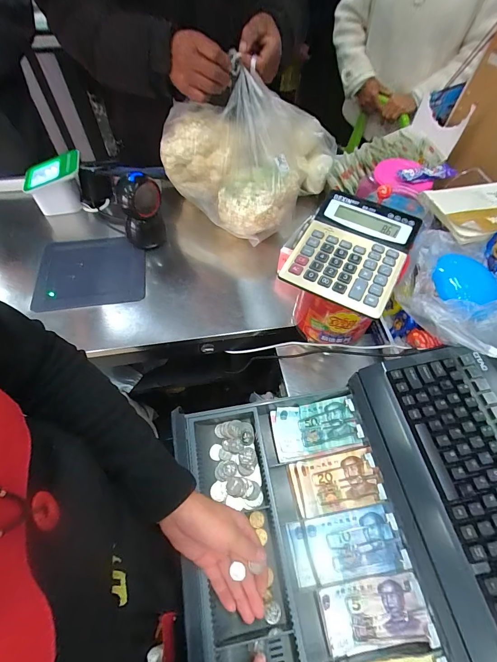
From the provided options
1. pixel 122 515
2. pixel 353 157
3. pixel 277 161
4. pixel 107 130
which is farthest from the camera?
pixel 107 130

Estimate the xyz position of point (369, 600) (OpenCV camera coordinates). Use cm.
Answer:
(15.0, 33.2, 38.8)

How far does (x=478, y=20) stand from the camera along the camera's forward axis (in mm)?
885

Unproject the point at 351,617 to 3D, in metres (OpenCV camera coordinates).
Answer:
(0.124, 0.346, 0.380)

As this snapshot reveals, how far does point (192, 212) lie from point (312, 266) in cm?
54.0

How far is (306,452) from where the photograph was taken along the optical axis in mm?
476

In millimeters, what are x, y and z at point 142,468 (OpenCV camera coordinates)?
(-114, 148, 339)

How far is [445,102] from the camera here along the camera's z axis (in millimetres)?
751

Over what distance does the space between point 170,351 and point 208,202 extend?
1.172 ft

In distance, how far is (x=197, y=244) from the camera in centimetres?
87.6

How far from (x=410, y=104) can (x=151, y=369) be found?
1.13 meters

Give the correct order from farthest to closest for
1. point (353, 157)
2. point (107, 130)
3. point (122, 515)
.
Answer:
point (107, 130)
point (353, 157)
point (122, 515)

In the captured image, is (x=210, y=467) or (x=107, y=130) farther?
(x=107, y=130)

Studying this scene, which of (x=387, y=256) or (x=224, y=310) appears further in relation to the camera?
(x=224, y=310)

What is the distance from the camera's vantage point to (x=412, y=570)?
37.6cm

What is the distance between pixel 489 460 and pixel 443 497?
0.07 m

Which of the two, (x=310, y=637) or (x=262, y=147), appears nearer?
(x=310, y=637)

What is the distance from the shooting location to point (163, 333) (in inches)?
26.84

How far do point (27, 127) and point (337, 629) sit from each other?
1.21 m

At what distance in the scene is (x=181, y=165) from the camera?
696mm

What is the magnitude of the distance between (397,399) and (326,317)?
17.2cm

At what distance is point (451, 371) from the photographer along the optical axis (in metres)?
0.44

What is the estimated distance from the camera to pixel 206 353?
0.67m
